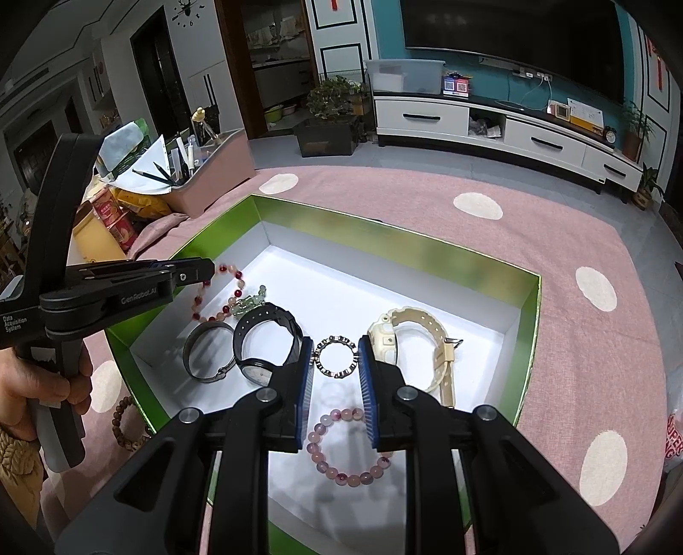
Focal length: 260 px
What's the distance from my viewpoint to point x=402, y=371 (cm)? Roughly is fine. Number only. 18
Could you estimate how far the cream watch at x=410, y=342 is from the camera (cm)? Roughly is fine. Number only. 20
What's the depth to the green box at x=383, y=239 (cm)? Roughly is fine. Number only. 20
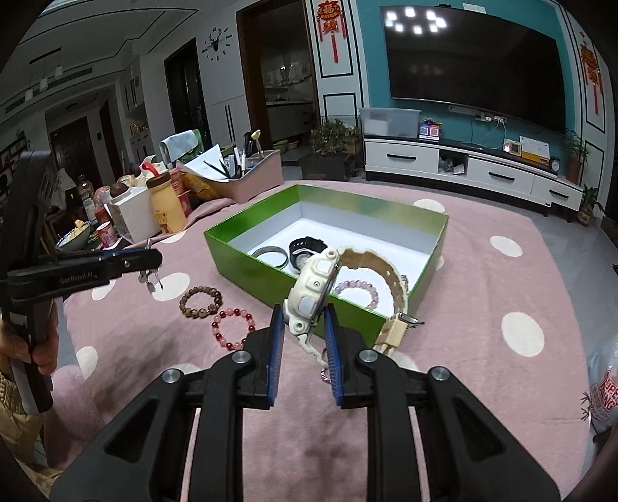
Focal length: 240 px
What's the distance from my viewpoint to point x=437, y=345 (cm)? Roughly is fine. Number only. 20
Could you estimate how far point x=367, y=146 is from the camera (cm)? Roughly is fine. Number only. 173
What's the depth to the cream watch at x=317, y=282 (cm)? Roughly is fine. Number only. 11
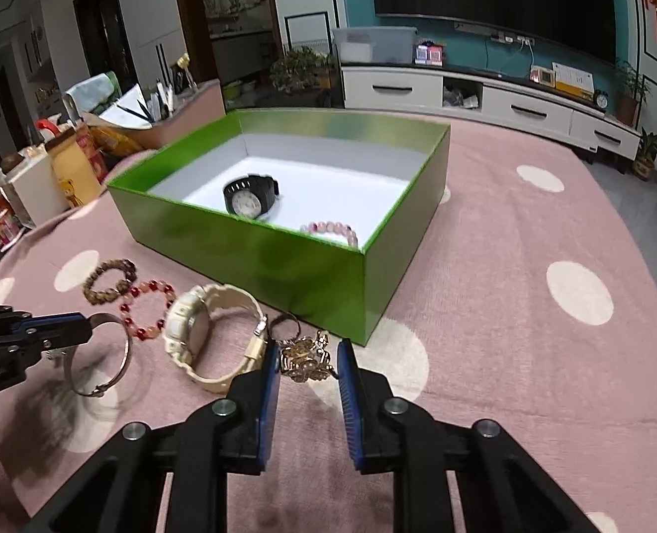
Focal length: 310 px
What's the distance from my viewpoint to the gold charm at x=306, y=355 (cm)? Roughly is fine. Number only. 12
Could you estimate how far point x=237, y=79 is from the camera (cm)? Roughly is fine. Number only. 285
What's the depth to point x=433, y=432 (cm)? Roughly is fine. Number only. 6
